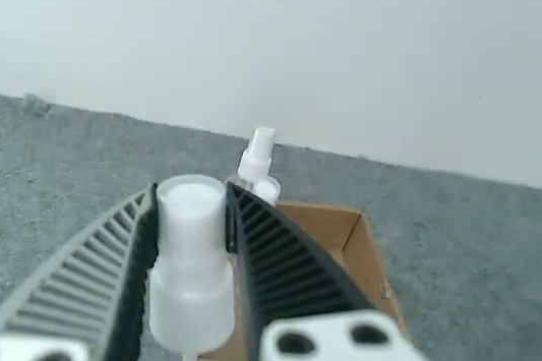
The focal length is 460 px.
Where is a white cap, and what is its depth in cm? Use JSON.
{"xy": [255, 158], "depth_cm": 33.9}
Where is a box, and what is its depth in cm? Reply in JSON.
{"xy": [342, 231], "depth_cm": 43.5}
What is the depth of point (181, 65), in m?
0.518
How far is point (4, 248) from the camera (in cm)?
38.6
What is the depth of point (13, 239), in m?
0.394
